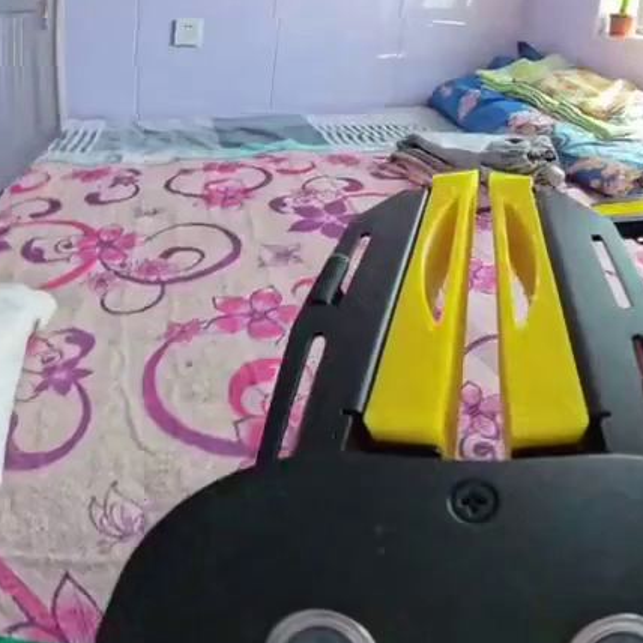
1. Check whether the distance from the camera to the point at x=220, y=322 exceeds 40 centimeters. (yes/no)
Yes.
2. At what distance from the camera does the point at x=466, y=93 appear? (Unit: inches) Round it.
66 inches.
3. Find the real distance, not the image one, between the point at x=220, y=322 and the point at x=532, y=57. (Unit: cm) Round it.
218 centimeters.
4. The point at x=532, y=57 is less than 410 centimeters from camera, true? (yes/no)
Yes.
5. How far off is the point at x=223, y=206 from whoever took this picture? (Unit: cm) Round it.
101 centimeters.
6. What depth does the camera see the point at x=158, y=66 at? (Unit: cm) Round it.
166 centimeters.
